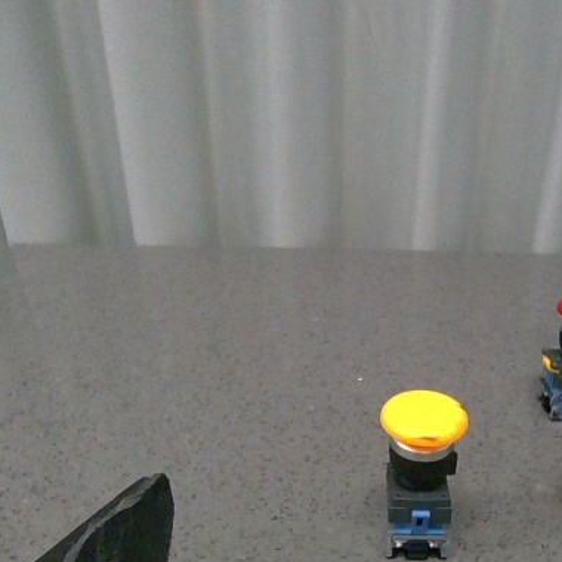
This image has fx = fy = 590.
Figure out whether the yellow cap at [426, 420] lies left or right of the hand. right
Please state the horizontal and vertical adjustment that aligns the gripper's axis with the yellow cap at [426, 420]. 2cm right, 8cm down
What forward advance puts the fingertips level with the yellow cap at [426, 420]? 13cm
